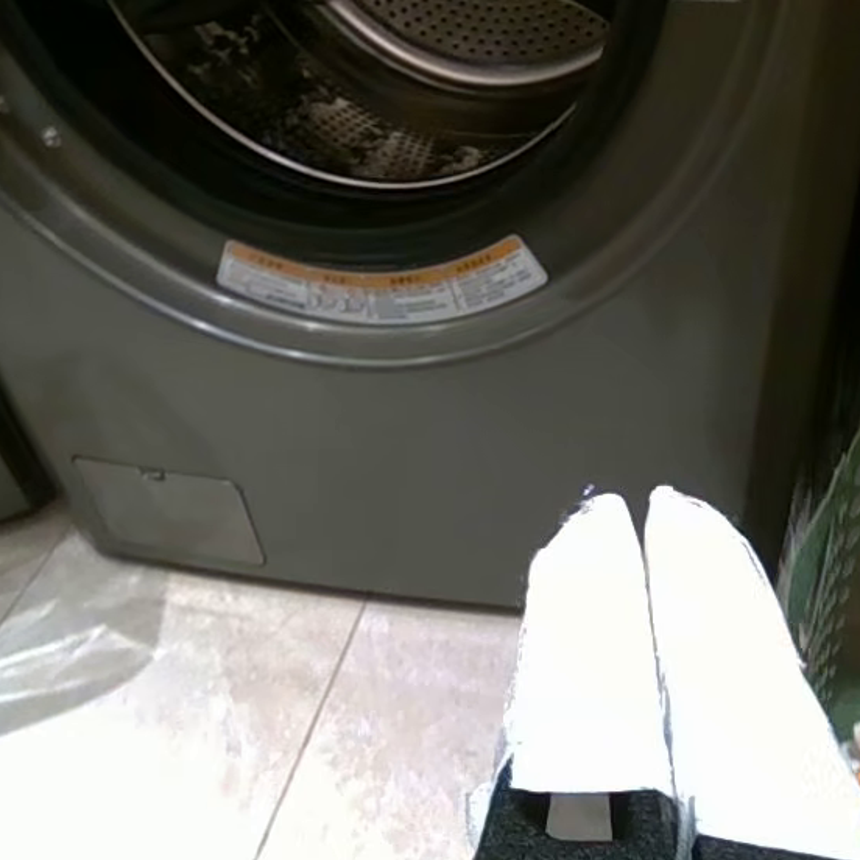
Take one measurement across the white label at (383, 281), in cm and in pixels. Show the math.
True span ~ 25.7 cm
Opposite edges: (218, 285), (547, 278)
Span in pixels = sqrt((547 - 218)**2 + (285 - 278)**2) = 329 px
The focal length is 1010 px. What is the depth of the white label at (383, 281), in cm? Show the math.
Depth = focal length * true span / span in pixels = 1010 * 25.7 / 329 = 78.9 cm
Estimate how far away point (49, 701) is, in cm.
93.0
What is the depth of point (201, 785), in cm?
86.9
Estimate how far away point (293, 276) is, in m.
0.758
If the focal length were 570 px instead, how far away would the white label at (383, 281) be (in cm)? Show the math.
Depth = focal length * true span / span in pixels = 570 * 25.7 / 329 = 44.5 cm
